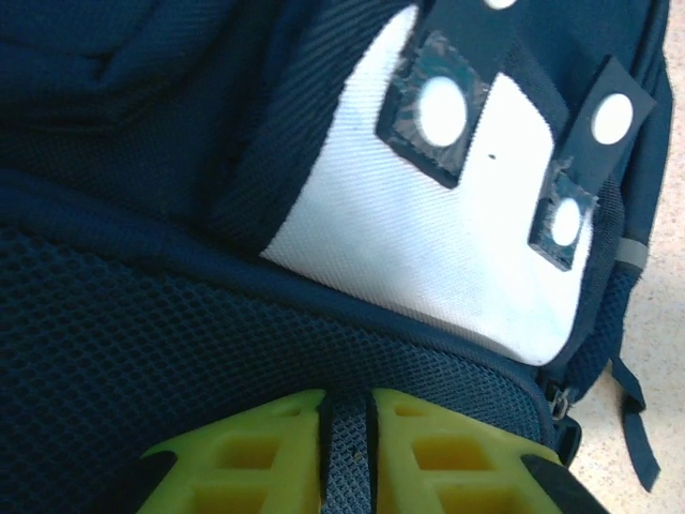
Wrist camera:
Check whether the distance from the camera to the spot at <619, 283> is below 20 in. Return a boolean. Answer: true
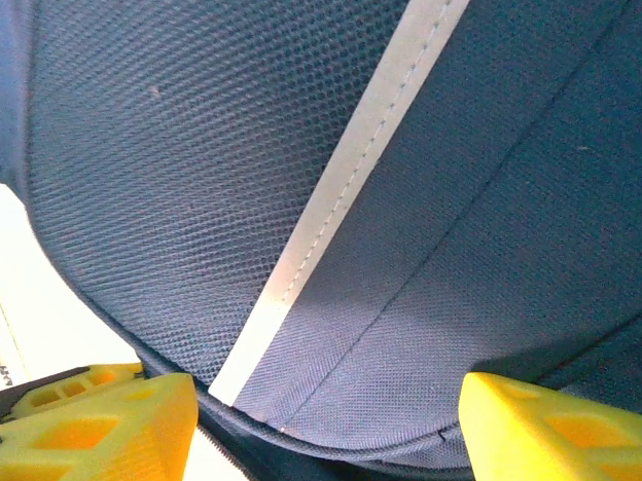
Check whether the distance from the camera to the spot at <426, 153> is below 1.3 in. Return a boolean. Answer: false
